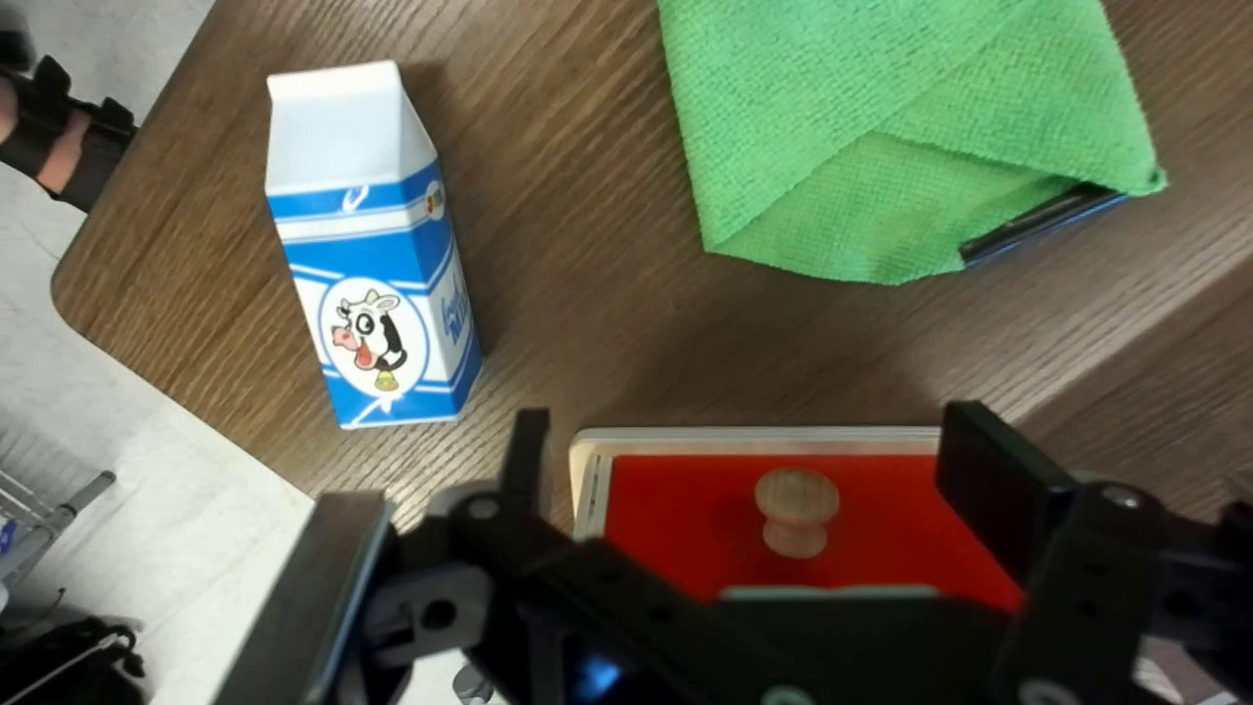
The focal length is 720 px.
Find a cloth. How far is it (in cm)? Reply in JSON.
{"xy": [894, 118], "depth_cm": 20.9}
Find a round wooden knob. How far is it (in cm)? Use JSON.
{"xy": [798, 530], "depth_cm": 19.8}
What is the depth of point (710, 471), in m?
0.238
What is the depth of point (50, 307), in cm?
107.6
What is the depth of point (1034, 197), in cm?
21.4
